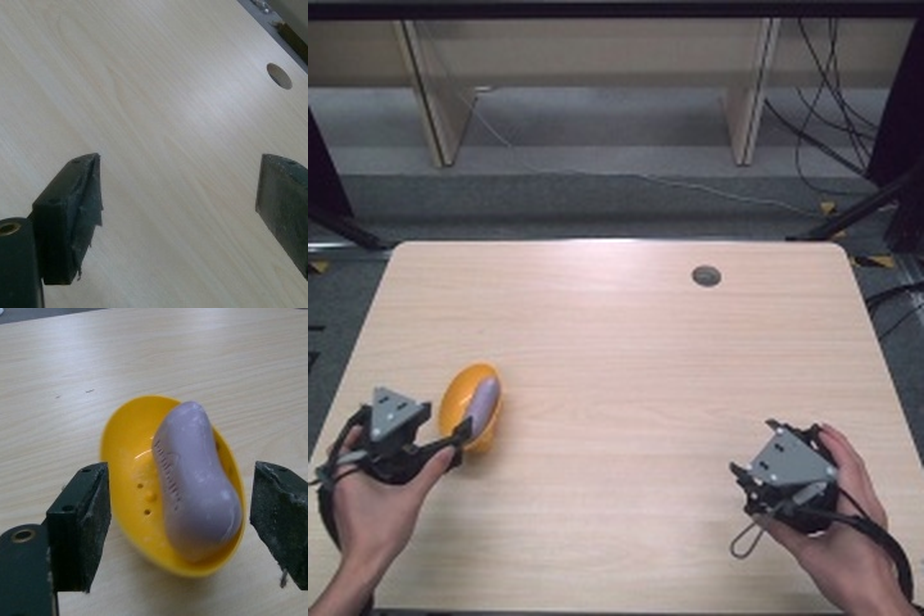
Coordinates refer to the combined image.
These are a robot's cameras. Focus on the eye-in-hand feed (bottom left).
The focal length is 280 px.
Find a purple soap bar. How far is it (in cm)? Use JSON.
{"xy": [195, 481], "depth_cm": 13.2}
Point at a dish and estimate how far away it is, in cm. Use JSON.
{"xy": [135, 481], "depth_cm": 18.6}
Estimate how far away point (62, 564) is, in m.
0.071
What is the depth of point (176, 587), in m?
0.169
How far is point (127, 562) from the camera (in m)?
0.178
